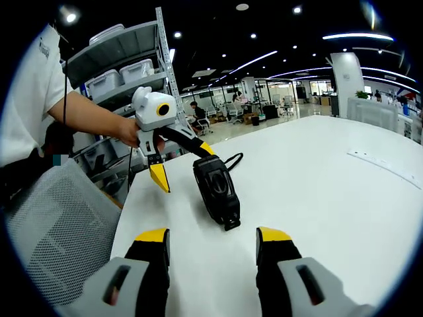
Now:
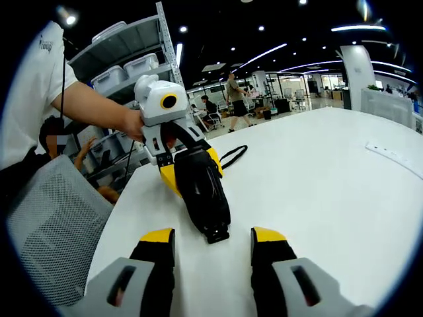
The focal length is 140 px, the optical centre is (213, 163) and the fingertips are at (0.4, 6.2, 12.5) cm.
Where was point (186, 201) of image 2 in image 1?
[204, 199]
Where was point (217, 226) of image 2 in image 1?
[230, 217]
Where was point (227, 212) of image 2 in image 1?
[237, 207]
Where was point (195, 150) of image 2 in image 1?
[212, 158]
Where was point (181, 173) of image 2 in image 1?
[200, 176]
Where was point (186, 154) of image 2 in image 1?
[203, 162]
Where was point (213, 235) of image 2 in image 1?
[229, 223]
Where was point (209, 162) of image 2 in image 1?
[223, 167]
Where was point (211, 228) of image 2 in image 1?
[226, 219]
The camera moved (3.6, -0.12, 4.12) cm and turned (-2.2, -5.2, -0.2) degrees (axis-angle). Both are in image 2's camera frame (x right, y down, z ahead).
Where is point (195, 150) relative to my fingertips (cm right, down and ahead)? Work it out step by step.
In image 1: (212, 158)
Lens distortion: small
With the camera's turn undone = (212, 158) rotated by (2.2, 5.2, 0.2) degrees = (225, 153)
Parallax in x = 225 - 195 = 30 px
Pixels from centre = 225 - 213 = 12 px
Depth = (focal length * move right - pixels from centre * move ahead) / parallax = (140 * 3.6 - 12 * 4.12) / 30 = (504 - 49.44) / 30 = 454.56 / 30 = 15.2 cm
Right of the camera = (x - centre x) * depth / focal length = (195 - 213) * 15.2 / 140 = -2.0 cm
Down from the camera = (y - centre y) * depth / focal length = (150 - 163) * 15.2 / 140 = -1.4 cm
From the fingertips = (right, down, depth) - fingertips = (-2.0, -1.4, 15.2) - (0.4, 6.2, 12.5) = (-2.4, -7.6, 2.7) cm
Would the fingertips close on that exact spot? no
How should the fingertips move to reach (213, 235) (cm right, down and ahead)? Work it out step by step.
In image 1: (229, 223)
Lens distortion: small
With the camera's turn undone = (229, 223) rotated by (2.2, 5.2, 0.2) degrees = (241, 218)
Parallax in x = 241 - 213 = 28 px
Pixels from centre = 241 - 213 = 28 px
Depth = (focal length * move right - pixels from centre * move ahead) / parallax = (140 * 3.6 - 28 * 4.12) / 28 = (504 - 115.36) / 28 = 388.64 / 28 = 13.9 cm
Right of the camera ≈ -0.1 cm
Down from the camera ≈ 7.9 cm
From the fingertips = (right, down, depth) - fingertips = (-0.1, 7.9, 13.9) - (0.4, 6.2, 12.5) = (-0.5, 1.7, 1.4) cm
Would the fingertips close on that exact spot? maybe
